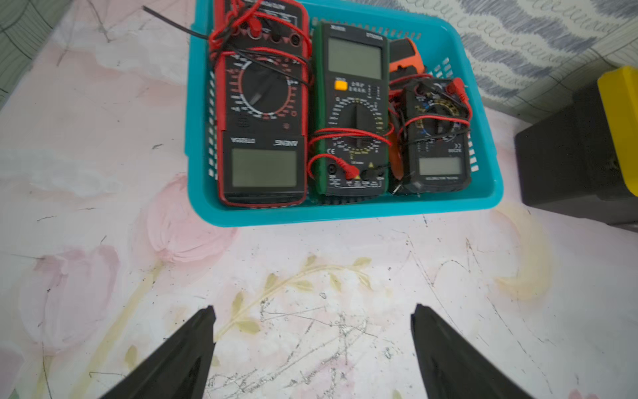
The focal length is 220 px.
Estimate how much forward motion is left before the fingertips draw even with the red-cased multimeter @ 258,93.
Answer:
Something like 6 inches.
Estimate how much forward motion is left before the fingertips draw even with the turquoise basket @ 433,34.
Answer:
Something like 13 inches.
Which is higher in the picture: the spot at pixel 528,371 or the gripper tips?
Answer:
The gripper tips are higher in the picture.
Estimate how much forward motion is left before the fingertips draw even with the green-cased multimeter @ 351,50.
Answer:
Something like 8 inches.
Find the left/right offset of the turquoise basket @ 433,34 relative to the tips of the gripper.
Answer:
It comes to 7 inches to the right.
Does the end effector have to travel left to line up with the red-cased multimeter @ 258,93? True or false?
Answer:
true
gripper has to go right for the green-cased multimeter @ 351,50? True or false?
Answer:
true
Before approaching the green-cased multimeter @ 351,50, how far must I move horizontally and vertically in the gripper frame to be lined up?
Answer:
It's 2 inches to the right and 4 inches up.
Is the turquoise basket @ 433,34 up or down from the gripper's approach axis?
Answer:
To aim directly at the turquoise basket @ 433,34, the end effector must shift, in its own frame, up.
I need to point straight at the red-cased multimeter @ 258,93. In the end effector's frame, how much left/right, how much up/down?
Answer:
The sideways and vertical offset from the gripper's axis to the red-cased multimeter @ 258,93 is 2 inches to the left and 3 inches up.
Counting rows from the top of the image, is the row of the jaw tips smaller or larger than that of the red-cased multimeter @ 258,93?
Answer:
The row number is larger for the jaw tips.
